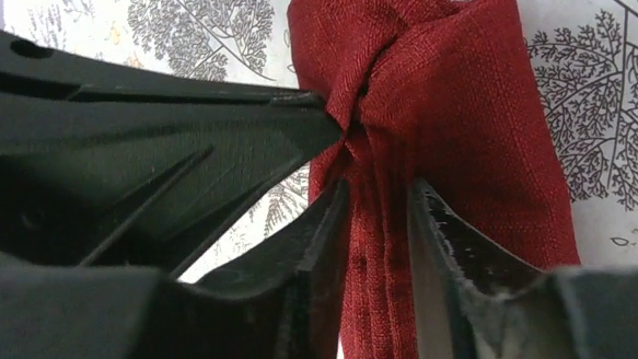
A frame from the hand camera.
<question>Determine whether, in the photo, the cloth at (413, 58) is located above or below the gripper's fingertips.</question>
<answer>Above.</answer>
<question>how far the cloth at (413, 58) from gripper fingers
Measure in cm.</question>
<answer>5 cm.</answer>
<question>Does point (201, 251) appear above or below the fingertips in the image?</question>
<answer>Below.</answer>
